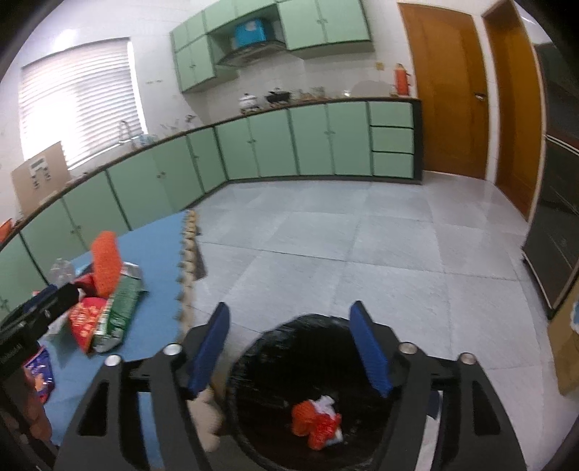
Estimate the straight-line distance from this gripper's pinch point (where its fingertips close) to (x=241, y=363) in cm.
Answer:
33.8

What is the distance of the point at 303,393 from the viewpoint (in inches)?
19.87

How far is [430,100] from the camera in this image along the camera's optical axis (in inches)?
61.90

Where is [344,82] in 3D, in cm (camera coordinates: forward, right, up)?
(183.9, 58.4, 175.5)

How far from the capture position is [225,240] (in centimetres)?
143.3

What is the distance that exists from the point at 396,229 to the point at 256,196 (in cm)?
129.1

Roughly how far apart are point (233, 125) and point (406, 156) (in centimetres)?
176.0

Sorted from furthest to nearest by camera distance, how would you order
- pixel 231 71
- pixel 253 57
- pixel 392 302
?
1. pixel 231 71
2. pixel 253 57
3. pixel 392 302

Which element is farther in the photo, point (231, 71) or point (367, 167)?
point (231, 71)

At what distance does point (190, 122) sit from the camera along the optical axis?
237.7cm

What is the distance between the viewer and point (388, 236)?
1164 mm

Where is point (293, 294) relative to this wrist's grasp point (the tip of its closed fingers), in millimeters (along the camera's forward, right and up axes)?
(814, 15, -167)

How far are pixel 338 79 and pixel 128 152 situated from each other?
7.626 ft

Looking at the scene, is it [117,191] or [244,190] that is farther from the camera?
[244,190]

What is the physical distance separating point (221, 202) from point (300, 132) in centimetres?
101.3

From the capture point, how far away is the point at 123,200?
138.7 cm

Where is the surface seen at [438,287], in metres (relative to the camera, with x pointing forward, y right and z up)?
(0.801, 0.649, -0.175)

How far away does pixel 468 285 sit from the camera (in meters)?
0.759

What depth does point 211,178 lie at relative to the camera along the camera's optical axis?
7.549 feet

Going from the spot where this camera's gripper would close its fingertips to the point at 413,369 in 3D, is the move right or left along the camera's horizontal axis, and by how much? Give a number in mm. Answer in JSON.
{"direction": "right", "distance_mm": 41}

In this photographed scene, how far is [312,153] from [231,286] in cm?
150.5

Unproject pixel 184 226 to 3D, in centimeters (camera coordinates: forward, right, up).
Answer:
(45.2, -23.2, 4.5)

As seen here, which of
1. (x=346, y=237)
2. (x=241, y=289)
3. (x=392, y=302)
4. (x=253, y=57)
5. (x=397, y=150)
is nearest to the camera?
(x=392, y=302)

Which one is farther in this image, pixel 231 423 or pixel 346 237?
pixel 346 237

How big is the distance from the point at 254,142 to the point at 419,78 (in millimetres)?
1922

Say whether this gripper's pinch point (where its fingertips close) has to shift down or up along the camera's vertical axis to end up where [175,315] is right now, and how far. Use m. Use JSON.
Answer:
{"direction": "down", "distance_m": 0.050}

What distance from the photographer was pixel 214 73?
1.847 m
